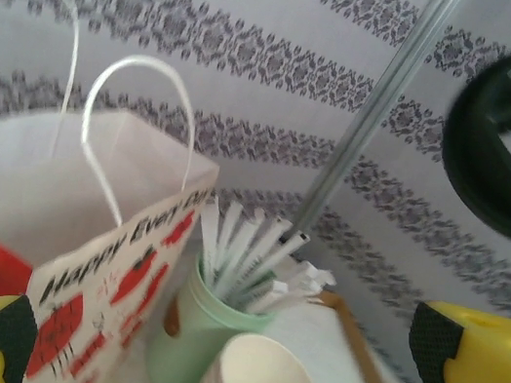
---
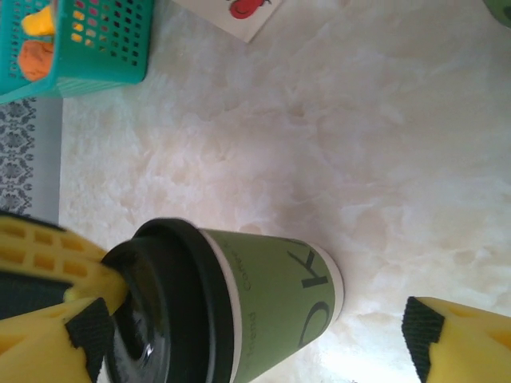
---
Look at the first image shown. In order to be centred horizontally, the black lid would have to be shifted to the left.
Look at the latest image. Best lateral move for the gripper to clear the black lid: right.
